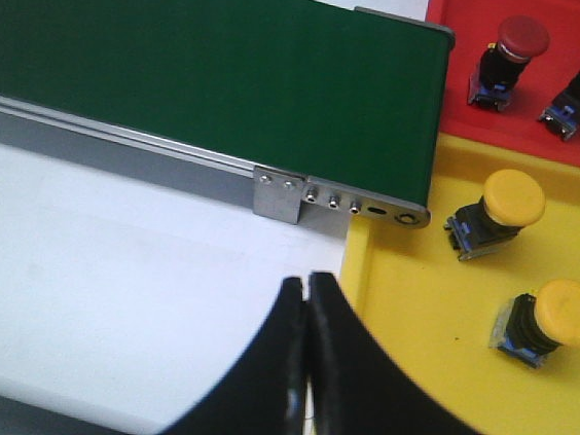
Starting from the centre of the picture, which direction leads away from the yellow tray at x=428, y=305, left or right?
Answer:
left
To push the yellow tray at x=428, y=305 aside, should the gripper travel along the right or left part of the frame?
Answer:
right
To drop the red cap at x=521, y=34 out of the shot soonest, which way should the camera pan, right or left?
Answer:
left
